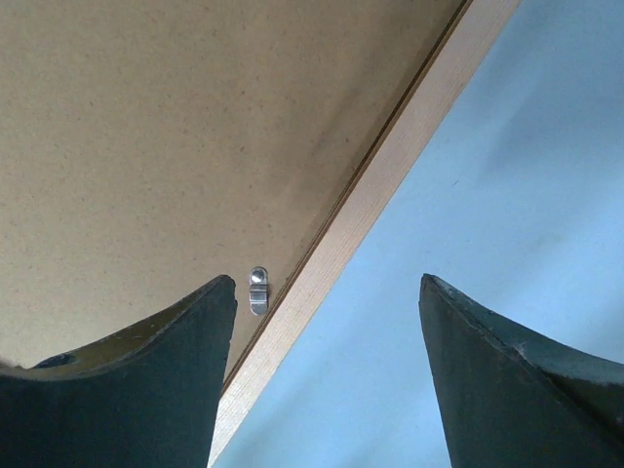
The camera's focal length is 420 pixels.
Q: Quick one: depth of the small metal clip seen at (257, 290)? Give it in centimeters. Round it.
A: 19 centimeters
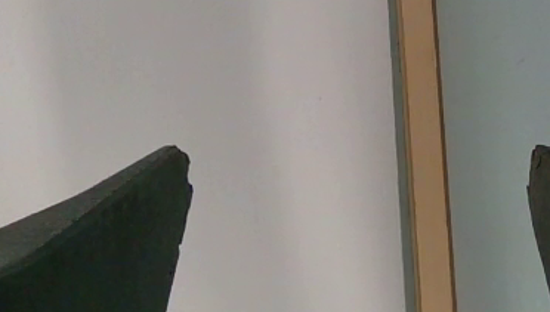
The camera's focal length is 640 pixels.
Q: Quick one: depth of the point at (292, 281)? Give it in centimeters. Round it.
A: 34 centimeters
